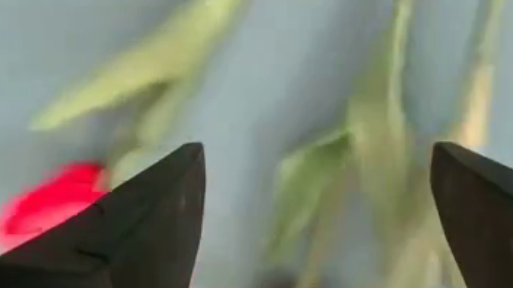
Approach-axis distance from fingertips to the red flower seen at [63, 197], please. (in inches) 2.3 in along the approach axis.
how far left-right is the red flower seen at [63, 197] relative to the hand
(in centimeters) Approximately 9.6 cm left.
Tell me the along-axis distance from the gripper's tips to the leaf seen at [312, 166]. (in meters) 0.056 m ahead.
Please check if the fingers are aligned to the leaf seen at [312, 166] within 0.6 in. No
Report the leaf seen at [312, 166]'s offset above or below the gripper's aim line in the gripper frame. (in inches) Move 1.3 in down.
